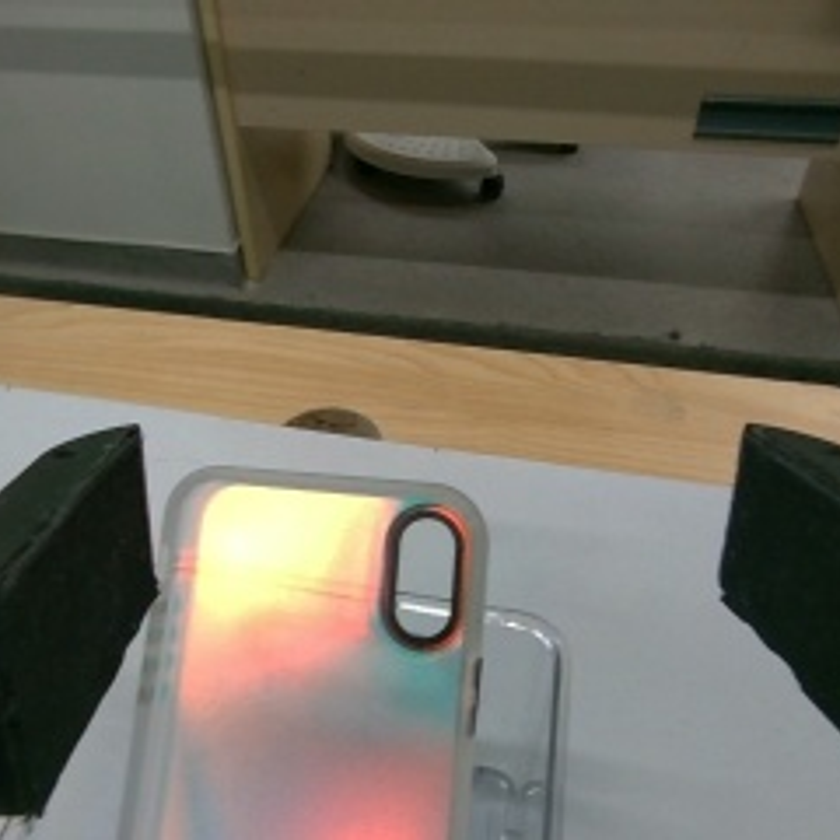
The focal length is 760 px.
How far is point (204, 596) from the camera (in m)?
0.170
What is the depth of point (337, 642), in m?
0.166
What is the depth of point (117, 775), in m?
0.217
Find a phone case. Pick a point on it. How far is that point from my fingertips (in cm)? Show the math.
Where the fingertips would meet: pixel (432, 463), depth: about 11.2 cm
Phone case: pixel (306, 694), depth: about 16.2 cm
Ahead = object depth - fingertip depth = 16.2 - 11.2 = 5.0 cm
Right of the fingertips: about -2.3 cm
Down from the fingertips: about 5.2 cm
Straight-line distance = sqrt(ahead^2 + right^2 + down^2) = sqrt(5.0^2 + (-2.3)^2 + 5.2^2) = 7.6 cm
